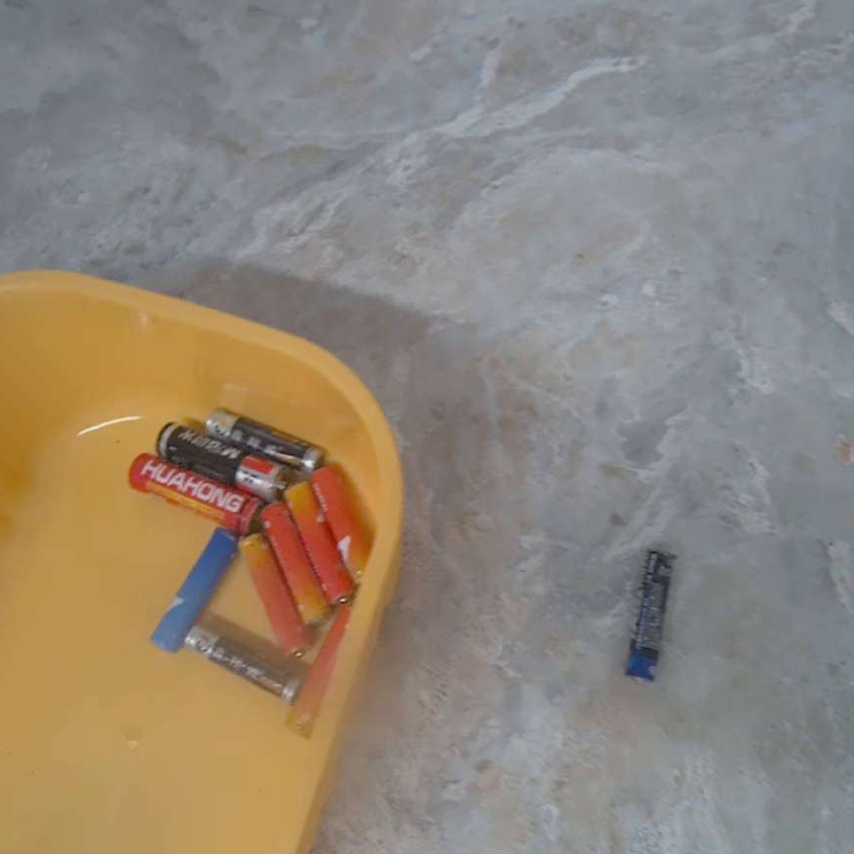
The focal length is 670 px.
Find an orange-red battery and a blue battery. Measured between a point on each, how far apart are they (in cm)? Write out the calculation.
Orange-red battery: at (279, 603), depth: about 23.6 cm
Blue battery: at (200, 586), depth: about 24.0 cm
Offset across the image: about 3.0 cm
Depth offset = 24.0 - 23.6 = 0.4 cm
Straight-line distance = sqrt(offset across the image^2 + depth offset^2) = sqrt(3.0^2 + 0.4^2) = 3.0 cm
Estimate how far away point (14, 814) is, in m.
0.232
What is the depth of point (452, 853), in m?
0.224
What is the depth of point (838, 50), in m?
0.289
